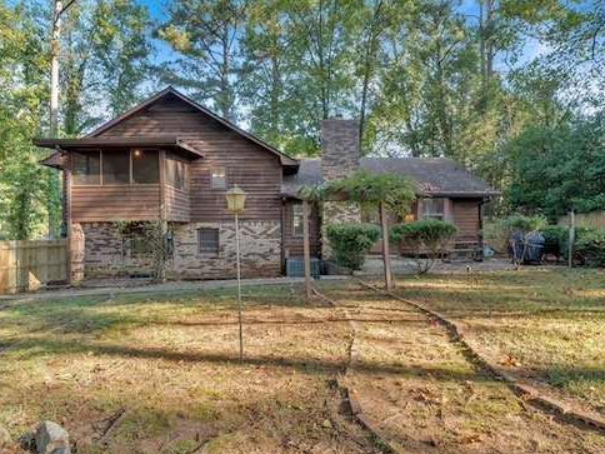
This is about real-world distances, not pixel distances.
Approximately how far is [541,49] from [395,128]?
1112 cm

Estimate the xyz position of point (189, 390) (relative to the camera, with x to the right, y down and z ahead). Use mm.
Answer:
(-1083, 1566, 3835)

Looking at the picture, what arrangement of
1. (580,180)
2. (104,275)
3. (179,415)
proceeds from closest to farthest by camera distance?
(179,415)
(104,275)
(580,180)

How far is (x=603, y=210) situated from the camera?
1580 cm

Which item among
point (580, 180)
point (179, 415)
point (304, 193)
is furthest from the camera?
point (580, 180)

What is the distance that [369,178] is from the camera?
821cm

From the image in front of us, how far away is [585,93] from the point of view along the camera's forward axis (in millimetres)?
20292

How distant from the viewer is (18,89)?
59.9ft

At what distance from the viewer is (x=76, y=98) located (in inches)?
905

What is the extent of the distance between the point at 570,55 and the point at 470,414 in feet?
56.1

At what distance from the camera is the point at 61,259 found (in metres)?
14.3

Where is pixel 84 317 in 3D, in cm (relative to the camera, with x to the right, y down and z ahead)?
(-410, 169, 754)

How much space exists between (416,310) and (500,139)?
2530 centimetres

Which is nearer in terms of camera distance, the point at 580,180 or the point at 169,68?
the point at 580,180

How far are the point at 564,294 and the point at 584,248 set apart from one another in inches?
217

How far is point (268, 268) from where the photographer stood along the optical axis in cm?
1521

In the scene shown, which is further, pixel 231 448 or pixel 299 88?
pixel 299 88

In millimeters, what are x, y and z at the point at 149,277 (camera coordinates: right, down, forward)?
(-5445, 1776, 14255)

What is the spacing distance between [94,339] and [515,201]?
2188 cm

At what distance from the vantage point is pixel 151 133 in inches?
595

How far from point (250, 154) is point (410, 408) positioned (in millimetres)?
13139

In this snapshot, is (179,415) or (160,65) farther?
(160,65)

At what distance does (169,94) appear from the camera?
14.9 meters
